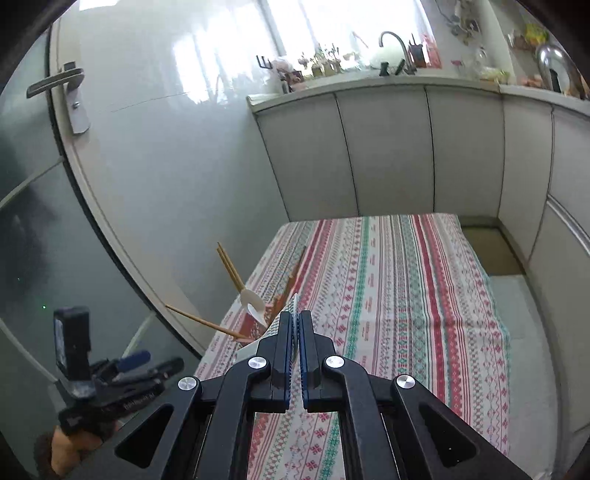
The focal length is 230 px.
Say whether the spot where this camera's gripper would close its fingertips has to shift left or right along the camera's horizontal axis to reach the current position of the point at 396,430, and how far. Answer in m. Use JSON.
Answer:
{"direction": "right", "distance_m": 0.032}

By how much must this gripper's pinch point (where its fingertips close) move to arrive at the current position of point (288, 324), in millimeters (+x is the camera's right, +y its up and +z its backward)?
(-5, 4, 16)

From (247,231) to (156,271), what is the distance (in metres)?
0.561

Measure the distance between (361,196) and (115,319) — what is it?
1.111 m

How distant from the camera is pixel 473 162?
2.496 feet

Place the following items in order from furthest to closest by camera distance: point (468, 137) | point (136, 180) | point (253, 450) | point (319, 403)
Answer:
1. point (468, 137)
2. point (136, 180)
3. point (253, 450)
4. point (319, 403)

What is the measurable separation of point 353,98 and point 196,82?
65.0cm

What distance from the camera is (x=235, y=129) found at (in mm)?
828

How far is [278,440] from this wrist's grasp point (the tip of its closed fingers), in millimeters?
294

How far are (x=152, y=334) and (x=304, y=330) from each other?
0.449 meters

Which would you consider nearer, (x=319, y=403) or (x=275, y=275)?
(x=319, y=403)

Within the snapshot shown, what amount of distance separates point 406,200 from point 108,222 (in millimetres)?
1167

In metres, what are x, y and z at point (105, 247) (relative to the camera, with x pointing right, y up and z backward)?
(-0.355, 0.023, -0.311)

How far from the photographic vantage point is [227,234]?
32.59 inches

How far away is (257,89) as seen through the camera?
0.957 meters

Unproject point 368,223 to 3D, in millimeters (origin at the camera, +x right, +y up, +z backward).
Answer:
(226, 112, -684)

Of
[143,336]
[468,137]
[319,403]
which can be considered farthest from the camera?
[468,137]

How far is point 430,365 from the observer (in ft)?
1.003

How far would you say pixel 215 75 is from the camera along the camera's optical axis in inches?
26.12

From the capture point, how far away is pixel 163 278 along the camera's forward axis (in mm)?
428

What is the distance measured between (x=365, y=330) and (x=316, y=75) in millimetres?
1582

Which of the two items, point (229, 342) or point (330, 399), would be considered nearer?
point (330, 399)

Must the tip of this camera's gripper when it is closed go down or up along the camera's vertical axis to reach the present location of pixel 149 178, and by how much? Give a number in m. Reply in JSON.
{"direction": "up", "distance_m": 0.258}

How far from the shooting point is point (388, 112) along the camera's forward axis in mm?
776

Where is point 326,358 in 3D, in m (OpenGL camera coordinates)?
(0.012, -0.038, -0.081)

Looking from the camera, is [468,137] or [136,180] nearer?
[136,180]

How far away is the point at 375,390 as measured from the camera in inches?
2.62
